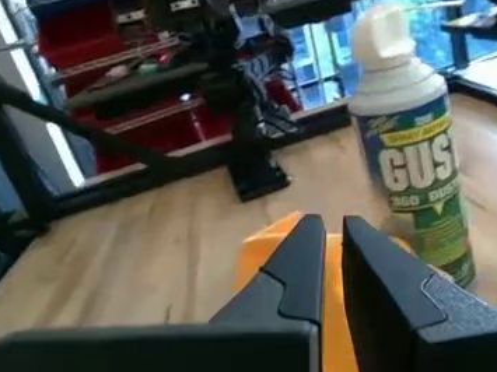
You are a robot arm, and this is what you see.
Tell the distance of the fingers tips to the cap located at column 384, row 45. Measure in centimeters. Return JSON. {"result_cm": 19.9}
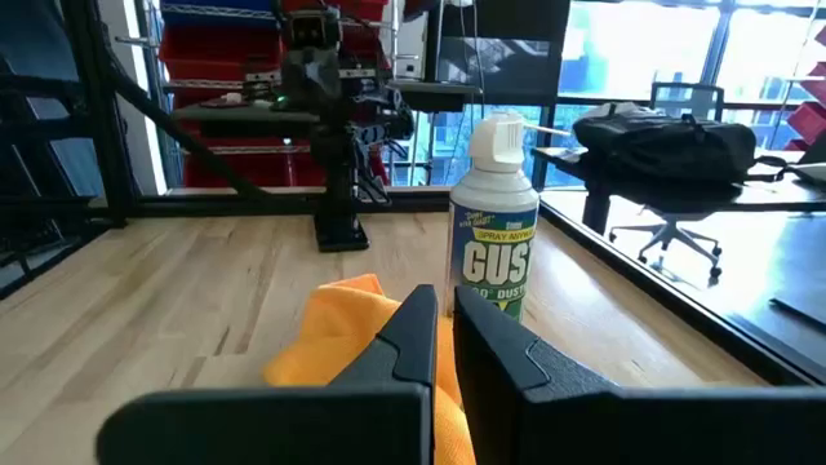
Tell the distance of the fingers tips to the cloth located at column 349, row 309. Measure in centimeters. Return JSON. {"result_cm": 23.6}
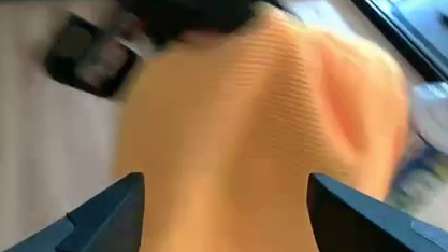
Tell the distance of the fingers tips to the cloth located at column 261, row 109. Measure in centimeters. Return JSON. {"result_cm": 4.7}
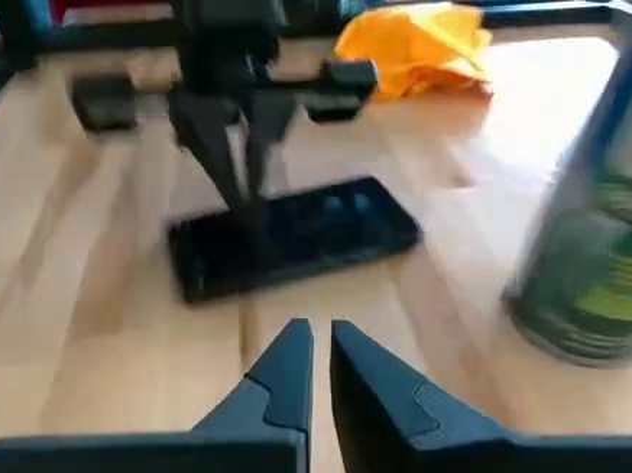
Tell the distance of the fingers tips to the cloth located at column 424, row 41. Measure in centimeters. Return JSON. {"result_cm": 44.0}
